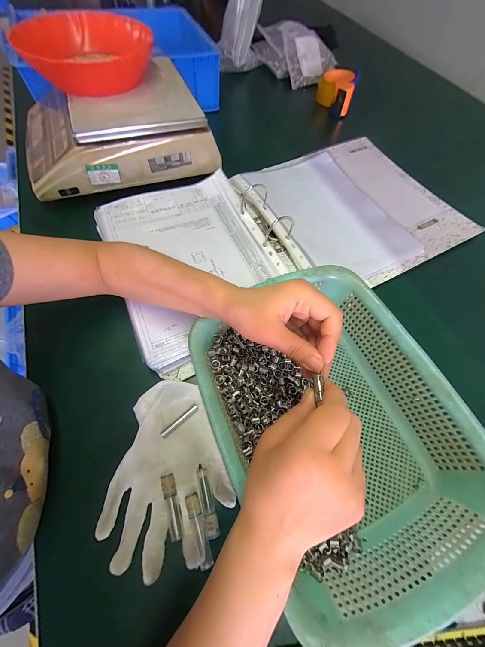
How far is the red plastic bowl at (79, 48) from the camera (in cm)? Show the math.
Edge pixels: (6, 39), (153, 39)
True size ≈ 23.9 cm
Size in pixels = 153 - 6 = 147 px
Focal length ≈ 250 px
Distance = focal length × true size / size in pixels = 250 × 23.9 / 147 = 40.6 cm
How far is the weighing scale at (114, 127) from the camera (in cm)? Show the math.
Edge pixels: (25, 147), (205, 116)
True size ≈ 35.2 cm
Size in pixels = √((205 - 25)² + (147 - 116)²) = 183 px
Distance = focal length × true size / size in pixels = 250 × 35.2 / 183 = 48.1 cm
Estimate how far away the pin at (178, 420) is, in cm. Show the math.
Edge pixels: (161, 437), (198, 405)
True size ≈ 5.7 cm
Size in pixels = √((198 - 161)² + (437 - 405)²) = 49 px
Distance = focal length × true size / size in pixels = 250 × 5.7 / 49 = 29.1 cm
